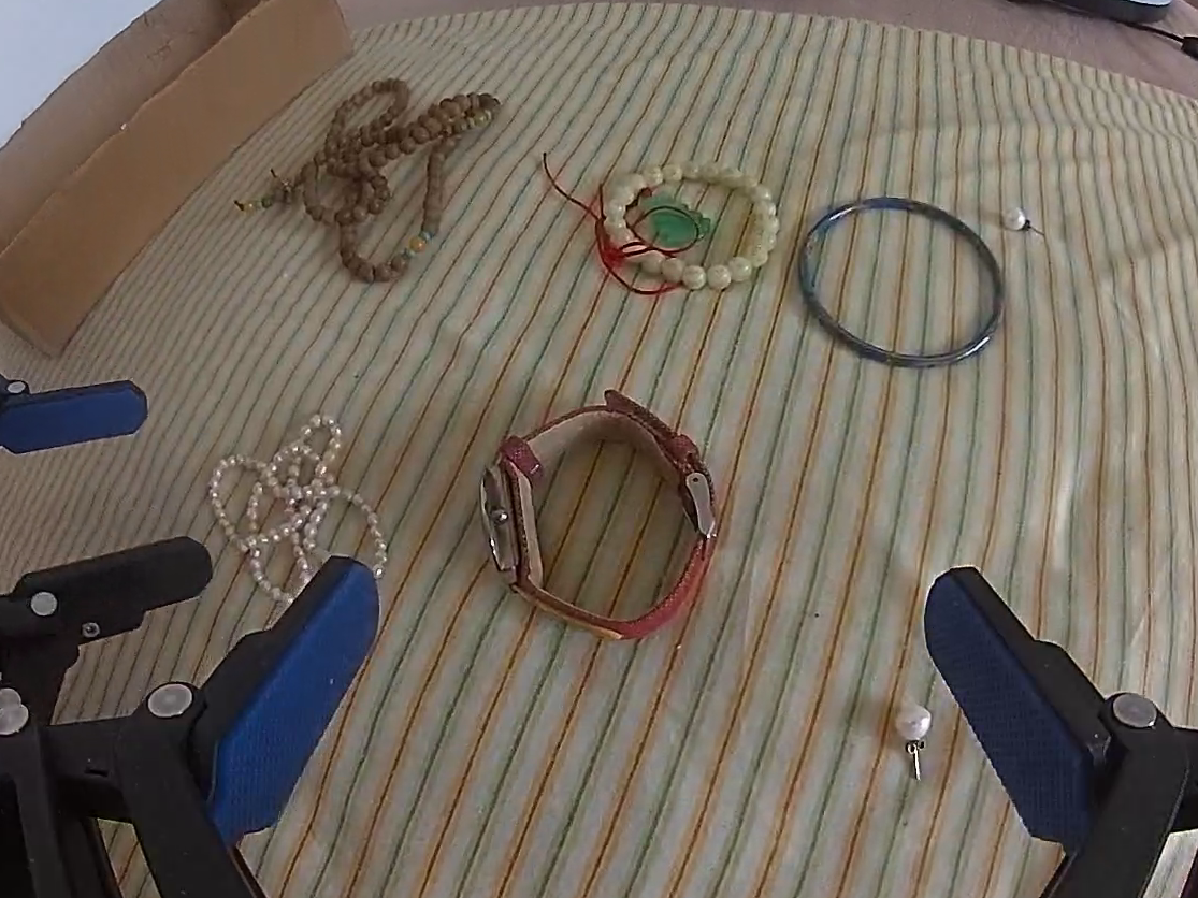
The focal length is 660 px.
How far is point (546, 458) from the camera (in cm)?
17.7
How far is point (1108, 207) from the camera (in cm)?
21.5
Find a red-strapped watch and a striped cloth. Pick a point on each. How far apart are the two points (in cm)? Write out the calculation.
Red-strapped watch: pixel (506, 490), depth ~ 16.4 cm
Striped cloth: pixel (530, 815), depth ~ 13.2 cm
Difference in the image plane ~ 7.7 cm
Depth difference = 16.4 - 13.2 = 3.2 cm
Straight-line distance = sqrt(difference in the image plane**2 + depth difference**2) = sqrt(7.7**2 + 3.2**2) = 8.3 cm
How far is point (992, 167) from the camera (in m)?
0.23
